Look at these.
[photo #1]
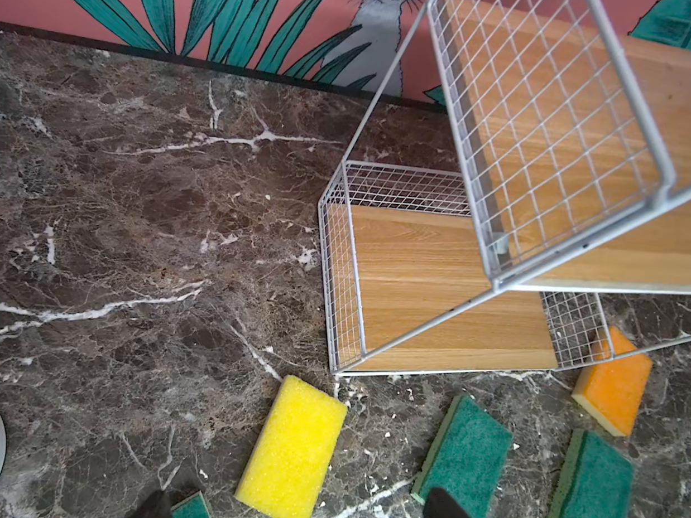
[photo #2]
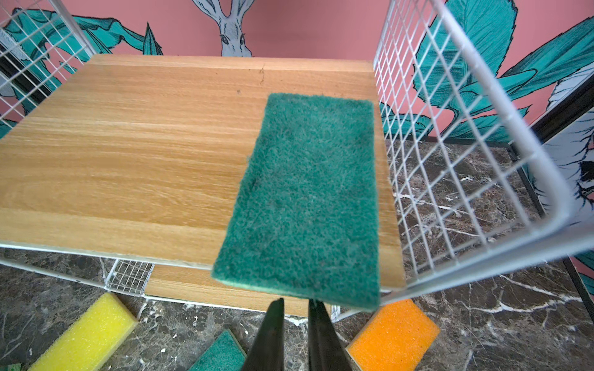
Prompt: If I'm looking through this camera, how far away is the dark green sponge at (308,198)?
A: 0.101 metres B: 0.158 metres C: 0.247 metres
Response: A

